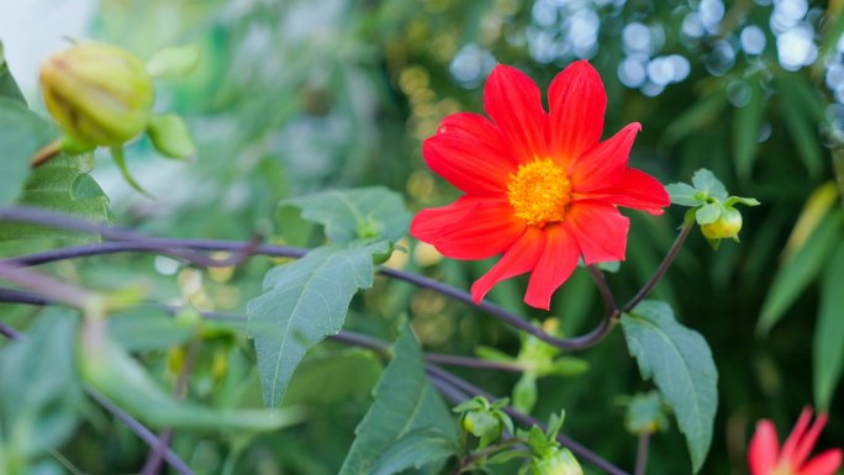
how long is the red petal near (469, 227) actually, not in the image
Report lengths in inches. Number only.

1.3

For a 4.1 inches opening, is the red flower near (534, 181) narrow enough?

Yes

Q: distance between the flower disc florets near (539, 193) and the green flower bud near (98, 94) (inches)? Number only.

5.5

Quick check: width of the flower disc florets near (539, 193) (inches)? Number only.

0.8

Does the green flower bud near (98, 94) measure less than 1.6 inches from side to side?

Yes

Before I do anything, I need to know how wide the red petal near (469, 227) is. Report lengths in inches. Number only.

0.7

